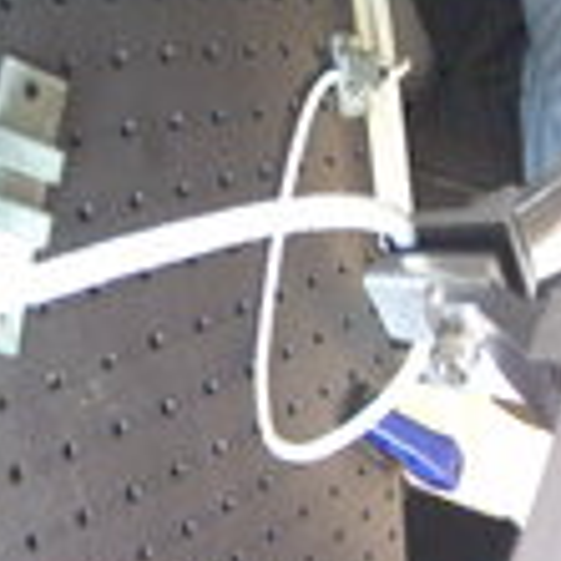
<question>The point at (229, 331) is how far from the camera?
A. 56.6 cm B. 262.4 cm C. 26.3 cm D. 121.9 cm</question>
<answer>C</answer>
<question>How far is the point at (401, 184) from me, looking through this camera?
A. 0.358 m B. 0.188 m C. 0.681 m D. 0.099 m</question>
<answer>A</answer>
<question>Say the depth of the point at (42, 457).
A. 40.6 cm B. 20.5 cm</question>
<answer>B</answer>
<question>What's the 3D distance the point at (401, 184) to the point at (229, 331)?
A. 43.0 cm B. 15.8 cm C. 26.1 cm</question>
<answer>B</answer>
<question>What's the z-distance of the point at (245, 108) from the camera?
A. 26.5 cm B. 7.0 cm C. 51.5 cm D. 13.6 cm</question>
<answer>A</answer>
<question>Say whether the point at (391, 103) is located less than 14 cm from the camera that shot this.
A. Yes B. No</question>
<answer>B</answer>
